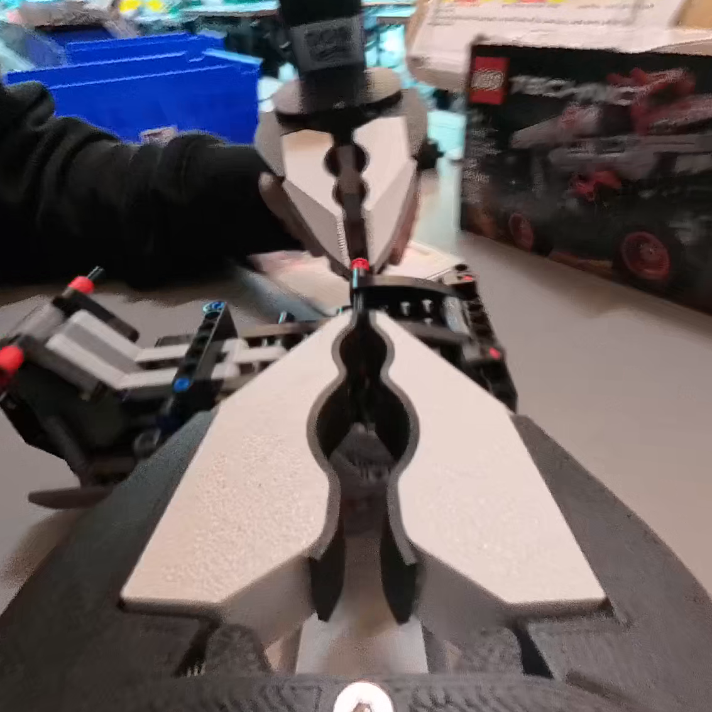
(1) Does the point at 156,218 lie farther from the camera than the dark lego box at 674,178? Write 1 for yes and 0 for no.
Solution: 1
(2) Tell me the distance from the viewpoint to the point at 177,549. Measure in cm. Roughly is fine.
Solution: around 7cm
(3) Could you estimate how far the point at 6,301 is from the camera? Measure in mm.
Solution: around 384mm
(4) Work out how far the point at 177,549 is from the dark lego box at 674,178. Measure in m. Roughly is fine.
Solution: around 0.34m
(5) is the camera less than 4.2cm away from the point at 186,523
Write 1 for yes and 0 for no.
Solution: 0
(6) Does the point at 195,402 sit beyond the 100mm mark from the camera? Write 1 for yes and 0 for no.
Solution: 1
